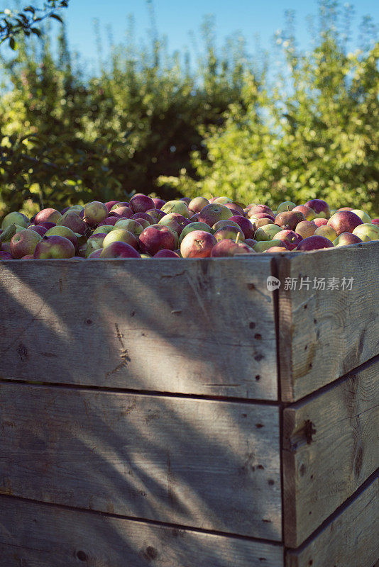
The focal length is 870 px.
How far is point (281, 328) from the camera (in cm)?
136.5
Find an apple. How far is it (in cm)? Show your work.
Location: (230, 249)
Edges: (211, 250), (251, 248)
Span in pixels = √((251 - 211)² + (250 - 248)²) = 40 px
Actual span ≈ 7.2 cm
Distance = focal length · actual span / span in pixels = 870 · 7.2 / 40 = 156.6 cm
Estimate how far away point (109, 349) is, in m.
1.493
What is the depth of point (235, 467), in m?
1.404
